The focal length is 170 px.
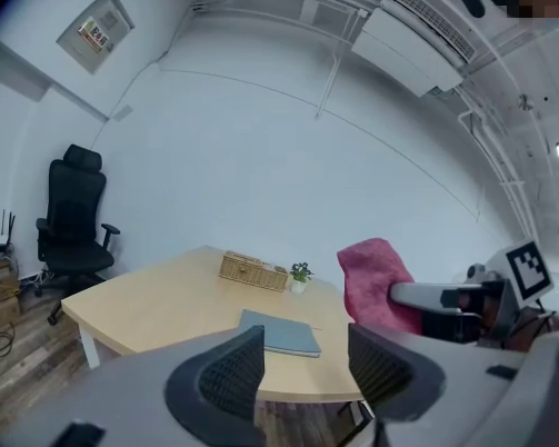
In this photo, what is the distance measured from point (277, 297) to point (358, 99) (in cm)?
188.0

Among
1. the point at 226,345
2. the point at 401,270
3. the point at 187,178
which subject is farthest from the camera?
the point at 187,178

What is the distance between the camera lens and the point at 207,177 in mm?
1287

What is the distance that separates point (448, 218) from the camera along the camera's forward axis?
1360 mm

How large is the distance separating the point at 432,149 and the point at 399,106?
63.8 cm

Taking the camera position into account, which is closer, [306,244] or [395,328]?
[395,328]

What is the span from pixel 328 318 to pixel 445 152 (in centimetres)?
240.0

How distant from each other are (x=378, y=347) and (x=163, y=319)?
44.1cm

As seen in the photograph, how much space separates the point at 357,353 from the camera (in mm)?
81

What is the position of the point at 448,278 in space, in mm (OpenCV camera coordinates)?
(1995, 625, 1317)

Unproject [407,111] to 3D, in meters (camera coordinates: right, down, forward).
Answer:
(1.382, -1.324, 1.388)

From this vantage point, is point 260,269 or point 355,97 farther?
point 355,97

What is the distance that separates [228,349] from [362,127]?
180.2 cm

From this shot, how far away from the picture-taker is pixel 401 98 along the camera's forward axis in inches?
54.61

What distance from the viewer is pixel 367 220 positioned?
131.7cm

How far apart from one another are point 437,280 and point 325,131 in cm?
199.4

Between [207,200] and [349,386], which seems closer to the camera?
[349,386]

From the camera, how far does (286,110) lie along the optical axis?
4.358 ft

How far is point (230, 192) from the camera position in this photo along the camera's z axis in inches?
50.80

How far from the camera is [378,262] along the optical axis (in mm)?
183

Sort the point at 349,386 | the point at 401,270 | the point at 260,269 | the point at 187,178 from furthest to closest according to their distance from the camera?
the point at 187,178, the point at 260,269, the point at 349,386, the point at 401,270

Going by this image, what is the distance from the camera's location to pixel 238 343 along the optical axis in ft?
0.26

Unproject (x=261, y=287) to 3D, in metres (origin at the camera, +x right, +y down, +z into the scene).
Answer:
(-0.087, 0.292, 0.736)
